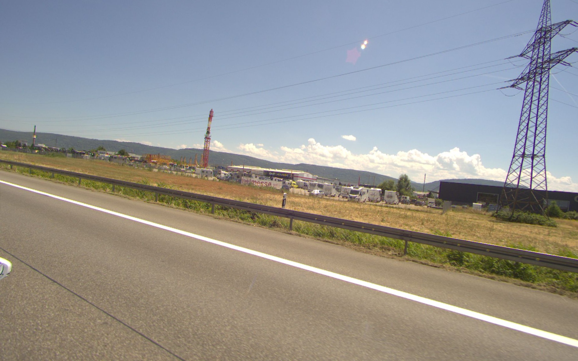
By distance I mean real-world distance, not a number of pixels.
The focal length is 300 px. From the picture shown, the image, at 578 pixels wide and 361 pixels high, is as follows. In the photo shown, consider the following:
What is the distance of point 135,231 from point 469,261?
1002 cm

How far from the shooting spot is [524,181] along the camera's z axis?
2007 inches

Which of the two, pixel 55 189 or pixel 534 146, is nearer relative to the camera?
pixel 55 189

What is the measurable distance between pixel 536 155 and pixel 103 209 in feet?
194

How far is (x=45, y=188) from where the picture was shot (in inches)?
598

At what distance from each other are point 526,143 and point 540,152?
10.8 ft

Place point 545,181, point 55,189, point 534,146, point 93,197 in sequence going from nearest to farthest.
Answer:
point 93,197 < point 55,189 < point 545,181 < point 534,146

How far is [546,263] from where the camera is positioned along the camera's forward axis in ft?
23.2

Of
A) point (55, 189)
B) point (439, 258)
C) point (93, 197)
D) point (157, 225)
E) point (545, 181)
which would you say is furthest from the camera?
point (545, 181)

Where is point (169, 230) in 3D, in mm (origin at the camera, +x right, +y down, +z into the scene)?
(-3386, 1145, 8334)

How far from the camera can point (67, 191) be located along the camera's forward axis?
576 inches

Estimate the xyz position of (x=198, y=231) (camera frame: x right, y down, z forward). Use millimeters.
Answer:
(-2598, 1176, 8420)

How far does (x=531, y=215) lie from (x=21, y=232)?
6002 centimetres

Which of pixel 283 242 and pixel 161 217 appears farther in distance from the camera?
pixel 161 217

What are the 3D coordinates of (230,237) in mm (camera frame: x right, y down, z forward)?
(-1633, 1288, 8068)

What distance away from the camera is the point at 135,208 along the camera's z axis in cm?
1193

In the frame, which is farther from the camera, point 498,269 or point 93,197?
point 93,197

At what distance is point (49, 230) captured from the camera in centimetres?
623

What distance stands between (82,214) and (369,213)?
19.1 metres

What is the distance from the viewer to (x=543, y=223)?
4499 cm

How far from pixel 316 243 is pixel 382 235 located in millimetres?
2003

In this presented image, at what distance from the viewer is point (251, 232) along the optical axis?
949 centimetres

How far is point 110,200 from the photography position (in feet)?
43.5
